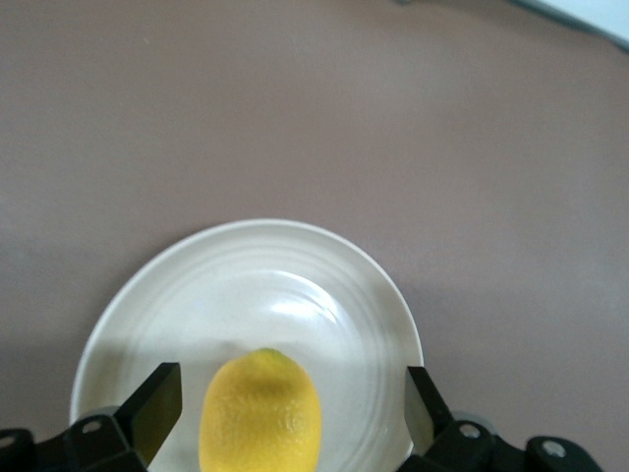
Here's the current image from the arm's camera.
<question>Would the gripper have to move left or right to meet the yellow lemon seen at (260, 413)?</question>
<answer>Left</answer>
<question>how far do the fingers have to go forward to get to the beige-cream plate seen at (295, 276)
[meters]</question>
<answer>Approximately 0.076 m</answer>
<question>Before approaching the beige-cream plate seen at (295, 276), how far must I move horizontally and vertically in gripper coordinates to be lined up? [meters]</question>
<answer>Left: 0.004 m, then up: 0.033 m</answer>
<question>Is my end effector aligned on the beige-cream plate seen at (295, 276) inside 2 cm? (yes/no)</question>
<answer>No</answer>
